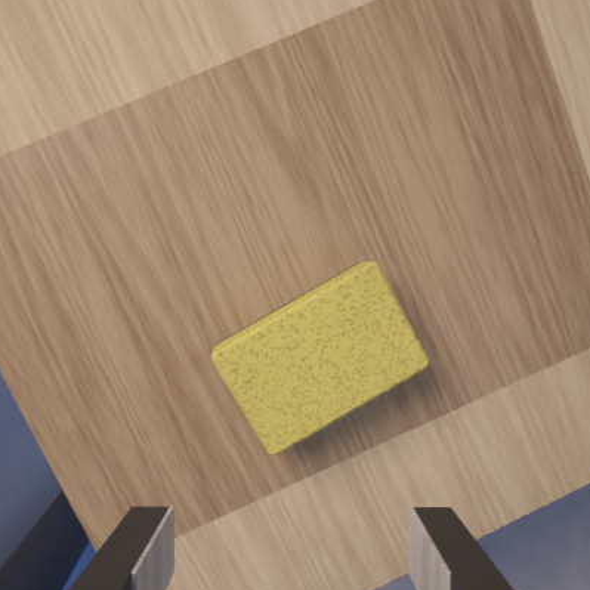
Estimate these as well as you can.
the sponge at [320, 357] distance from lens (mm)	290
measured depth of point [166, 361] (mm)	316
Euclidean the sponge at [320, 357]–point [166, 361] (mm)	97
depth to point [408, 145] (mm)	324
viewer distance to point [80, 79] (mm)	302
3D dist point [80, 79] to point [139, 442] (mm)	216
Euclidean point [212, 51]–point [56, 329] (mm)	187
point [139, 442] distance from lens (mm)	317
